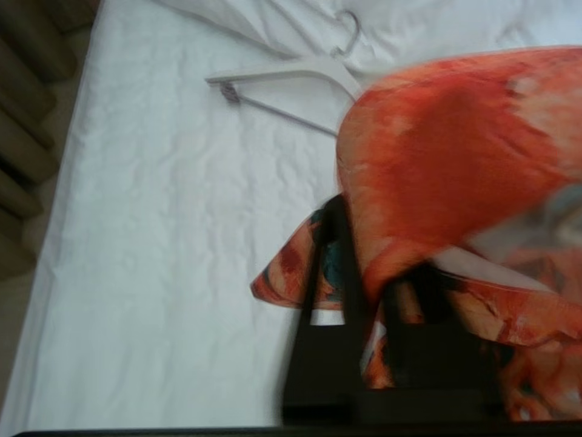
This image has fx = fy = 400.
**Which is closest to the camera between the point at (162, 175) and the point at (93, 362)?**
the point at (93, 362)

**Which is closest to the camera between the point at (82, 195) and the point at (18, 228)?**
the point at (82, 195)

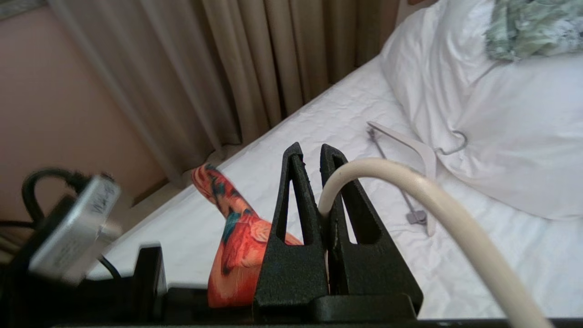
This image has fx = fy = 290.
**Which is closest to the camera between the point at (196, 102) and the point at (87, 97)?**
the point at (87, 97)

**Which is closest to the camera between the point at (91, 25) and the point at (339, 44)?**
the point at (91, 25)

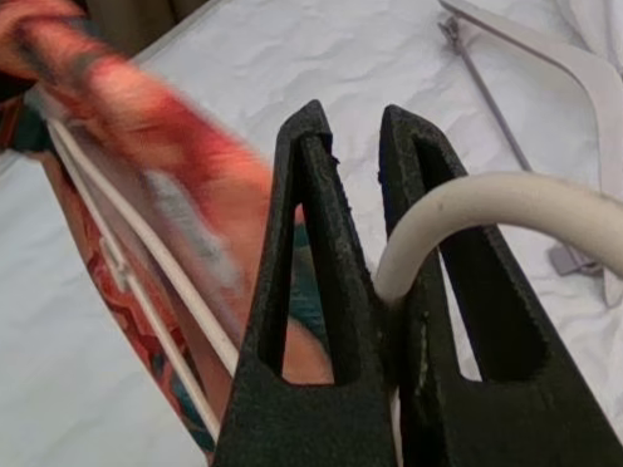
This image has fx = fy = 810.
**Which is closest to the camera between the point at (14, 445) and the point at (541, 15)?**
the point at (14, 445)

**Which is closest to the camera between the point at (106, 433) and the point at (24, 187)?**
the point at (106, 433)

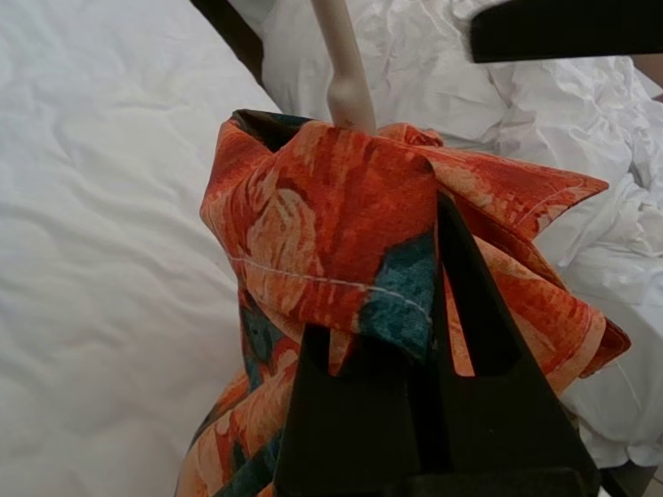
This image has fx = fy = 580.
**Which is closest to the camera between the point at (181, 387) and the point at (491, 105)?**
the point at (181, 387)

